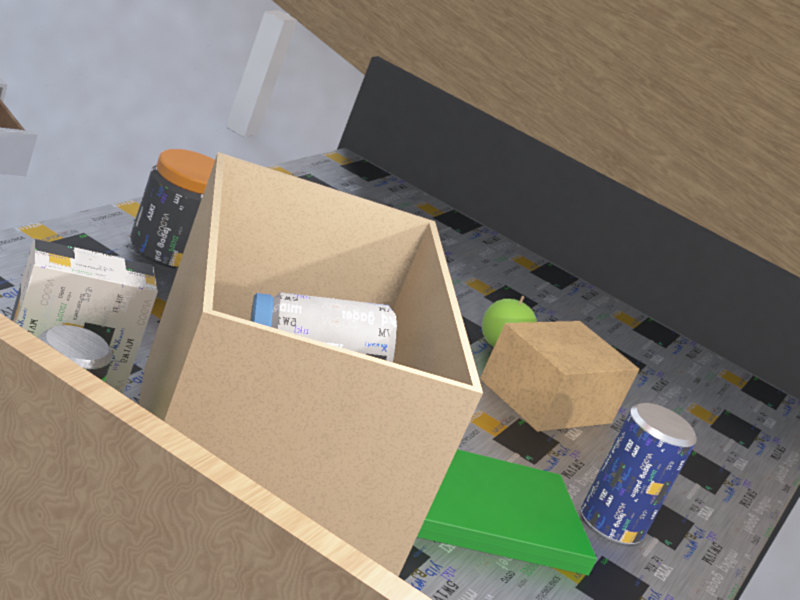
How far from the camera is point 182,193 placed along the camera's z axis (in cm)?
139.8

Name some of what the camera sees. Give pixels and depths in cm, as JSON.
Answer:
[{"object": "can", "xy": [638, 473], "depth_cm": 124.2}, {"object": "jar", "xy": [170, 205], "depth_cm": 140.4}]

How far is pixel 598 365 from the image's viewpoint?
1440 mm

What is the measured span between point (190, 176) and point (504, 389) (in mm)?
400

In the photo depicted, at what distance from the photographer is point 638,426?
4.055 ft

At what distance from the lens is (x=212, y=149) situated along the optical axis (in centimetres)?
418.7

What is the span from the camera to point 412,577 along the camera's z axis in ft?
3.62

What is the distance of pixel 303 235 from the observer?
46.87 inches

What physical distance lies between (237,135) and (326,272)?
3.25 metres

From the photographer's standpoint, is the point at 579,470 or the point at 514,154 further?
the point at 514,154

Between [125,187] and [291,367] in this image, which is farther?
[125,187]

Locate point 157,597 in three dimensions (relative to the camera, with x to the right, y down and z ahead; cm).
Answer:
(-13.1, 16.0, 73.2)

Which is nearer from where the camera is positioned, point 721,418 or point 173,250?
point 173,250

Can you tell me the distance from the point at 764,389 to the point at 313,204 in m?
0.83

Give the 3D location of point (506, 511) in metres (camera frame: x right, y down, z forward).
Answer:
(0.095, 0.189, 1.211)

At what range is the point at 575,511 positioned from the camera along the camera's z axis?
4.124ft

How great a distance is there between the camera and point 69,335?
38.27 inches

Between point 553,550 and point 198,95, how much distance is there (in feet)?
11.86
